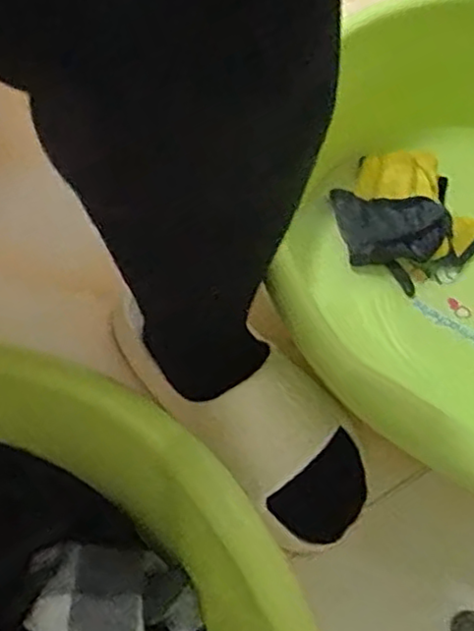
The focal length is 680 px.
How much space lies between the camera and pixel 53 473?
0.48 metres

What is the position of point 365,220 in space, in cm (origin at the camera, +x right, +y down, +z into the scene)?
(12.0, -8.9, 62.8)

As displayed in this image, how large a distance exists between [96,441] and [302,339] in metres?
0.15

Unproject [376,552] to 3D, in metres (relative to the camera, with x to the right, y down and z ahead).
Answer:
(0.111, 0.188, 0.555)

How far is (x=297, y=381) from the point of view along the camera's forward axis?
53.5 cm

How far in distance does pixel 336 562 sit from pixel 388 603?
49mm

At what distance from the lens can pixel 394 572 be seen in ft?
1.79

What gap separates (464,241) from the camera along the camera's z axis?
661 mm

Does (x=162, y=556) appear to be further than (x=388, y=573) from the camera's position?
No

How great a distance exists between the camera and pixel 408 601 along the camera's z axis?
0.54 meters

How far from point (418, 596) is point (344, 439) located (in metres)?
0.13

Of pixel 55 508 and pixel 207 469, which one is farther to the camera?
pixel 55 508

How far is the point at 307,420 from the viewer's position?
0.51 metres

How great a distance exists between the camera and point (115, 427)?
1.337 feet

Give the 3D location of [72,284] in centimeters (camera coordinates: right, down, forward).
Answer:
(-15.1, -2.9, 61.9)

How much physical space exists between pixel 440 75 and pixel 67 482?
49.5cm

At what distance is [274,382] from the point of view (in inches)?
20.56

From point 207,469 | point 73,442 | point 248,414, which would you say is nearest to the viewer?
point 207,469

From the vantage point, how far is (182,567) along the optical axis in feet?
1.51

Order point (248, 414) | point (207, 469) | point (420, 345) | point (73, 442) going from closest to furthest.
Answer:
point (207, 469) < point (73, 442) < point (248, 414) < point (420, 345)

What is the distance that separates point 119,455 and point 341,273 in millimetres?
287

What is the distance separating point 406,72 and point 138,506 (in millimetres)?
479

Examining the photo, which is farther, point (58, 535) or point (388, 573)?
point (388, 573)
